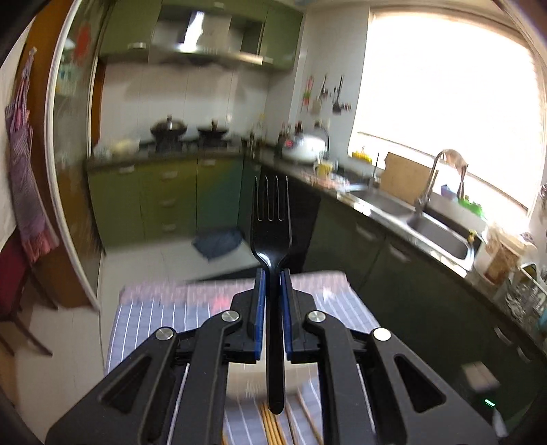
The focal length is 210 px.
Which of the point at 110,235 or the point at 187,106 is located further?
the point at 187,106

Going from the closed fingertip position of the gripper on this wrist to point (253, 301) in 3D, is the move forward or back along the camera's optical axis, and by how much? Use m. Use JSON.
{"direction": "back", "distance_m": 0.040}

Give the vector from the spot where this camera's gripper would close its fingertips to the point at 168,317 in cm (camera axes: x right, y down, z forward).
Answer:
(-21.6, 15.9, 24.0)

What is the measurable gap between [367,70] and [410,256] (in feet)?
4.525

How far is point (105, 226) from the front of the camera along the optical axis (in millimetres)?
1262

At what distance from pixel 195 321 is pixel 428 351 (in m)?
0.926

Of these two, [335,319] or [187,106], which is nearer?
[335,319]

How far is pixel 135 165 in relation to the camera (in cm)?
122.1

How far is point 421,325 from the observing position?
63.4cm

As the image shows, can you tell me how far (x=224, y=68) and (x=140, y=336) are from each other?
2187 millimetres

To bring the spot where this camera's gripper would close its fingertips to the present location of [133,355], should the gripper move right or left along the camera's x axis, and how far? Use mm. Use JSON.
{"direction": "left", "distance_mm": 48}

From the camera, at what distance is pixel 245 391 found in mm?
244

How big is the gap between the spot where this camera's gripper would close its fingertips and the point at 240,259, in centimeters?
163.7

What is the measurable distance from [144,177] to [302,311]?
157.1 centimetres

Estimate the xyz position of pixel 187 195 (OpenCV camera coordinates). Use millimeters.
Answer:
(-667, -226, 1569)

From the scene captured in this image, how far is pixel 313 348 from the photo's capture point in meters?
0.067

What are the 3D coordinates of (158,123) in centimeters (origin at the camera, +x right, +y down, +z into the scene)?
(-89.2, -79.1, 134.9)

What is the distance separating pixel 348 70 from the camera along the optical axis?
1270 mm

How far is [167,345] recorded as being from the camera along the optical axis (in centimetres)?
5.9

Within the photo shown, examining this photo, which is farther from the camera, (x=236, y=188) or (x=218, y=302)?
(x=236, y=188)

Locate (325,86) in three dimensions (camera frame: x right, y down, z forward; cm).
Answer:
(46.7, -118.4, 148.3)

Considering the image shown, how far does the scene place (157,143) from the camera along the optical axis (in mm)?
1463

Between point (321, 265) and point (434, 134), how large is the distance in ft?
3.574

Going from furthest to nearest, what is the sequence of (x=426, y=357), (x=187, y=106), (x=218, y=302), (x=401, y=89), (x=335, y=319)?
(x=187, y=106)
(x=401, y=89)
(x=426, y=357)
(x=218, y=302)
(x=335, y=319)

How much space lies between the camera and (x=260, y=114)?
2079 mm

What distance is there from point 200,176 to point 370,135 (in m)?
1.325

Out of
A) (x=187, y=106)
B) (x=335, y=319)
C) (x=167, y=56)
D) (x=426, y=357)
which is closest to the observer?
(x=335, y=319)
